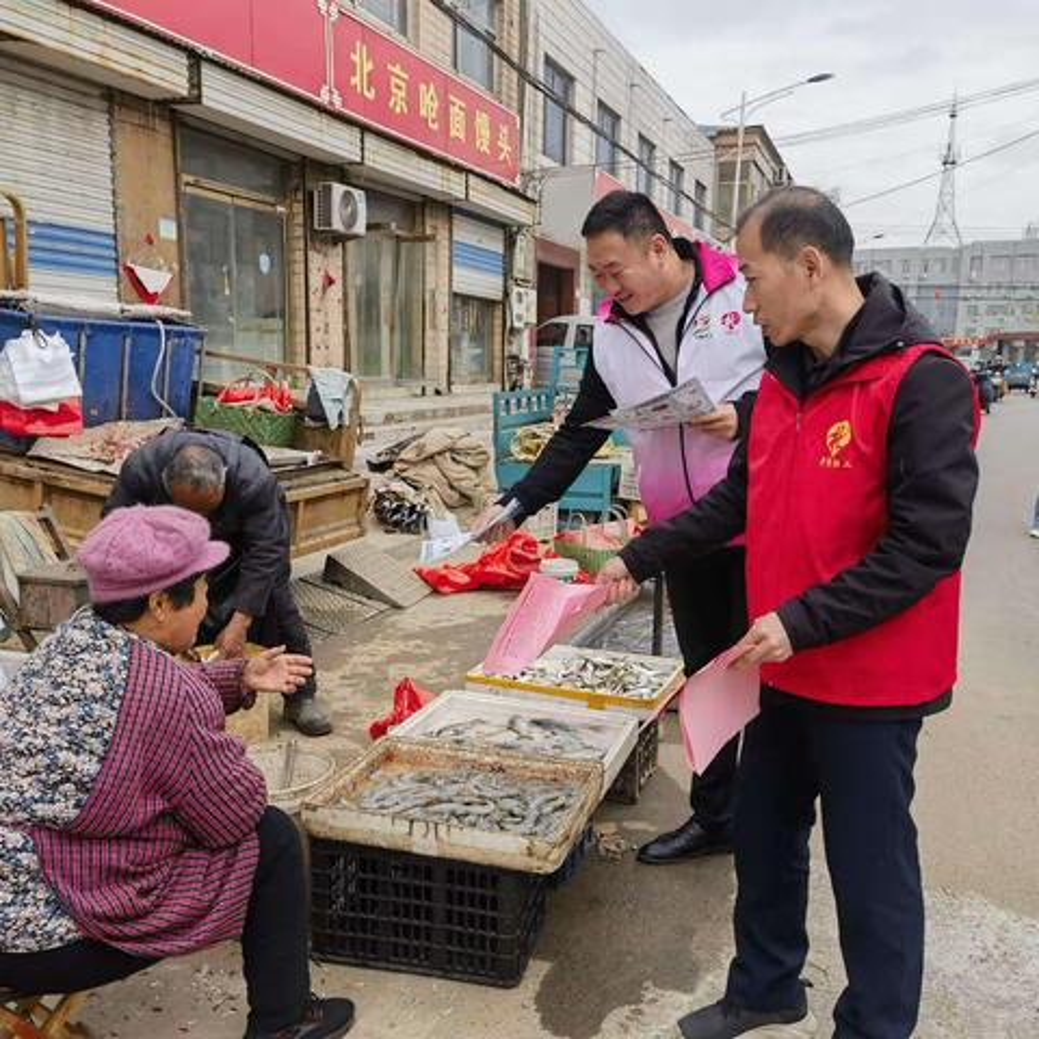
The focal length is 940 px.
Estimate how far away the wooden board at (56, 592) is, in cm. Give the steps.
Opposite edges: (51, 564), (51, 631)
True size ≈ 27.9 cm
Size in the image = 631 − 564 = 67 px
Distance from the camera = focal length × true size / size in the image = 940 × 27.9 / 67 = 391.4 cm
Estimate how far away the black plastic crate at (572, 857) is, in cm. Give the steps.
Opposite edges: (595, 831), (551, 889)
True size ≈ 23.2 cm
Size in the image = √((595 − 551)² + (889 − 831)²) = 73 px
Distance from the camera = focal length × true size / size in the image = 940 × 23.2 / 73 = 298.7 cm
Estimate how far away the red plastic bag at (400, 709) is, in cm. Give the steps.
Opposite edges: (421, 687), (370, 738)
True size ≈ 31.2 cm
Size in the image = √((421 − 370)² + (738 − 687)²) = 72 px
Distance from the camera = focal length × true size / size in the image = 940 × 31.2 / 72 = 407.3 cm
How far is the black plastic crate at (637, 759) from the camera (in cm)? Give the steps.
Opposite edges: (659, 719), (617, 803)
True size ≈ 36.7 cm
Size in the image = √((659 − 617)² + (803 − 719)²) = 94 px
Distance from the camera = focal length × true size / size in the image = 940 × 36.7 / 94 = 367.0 cm
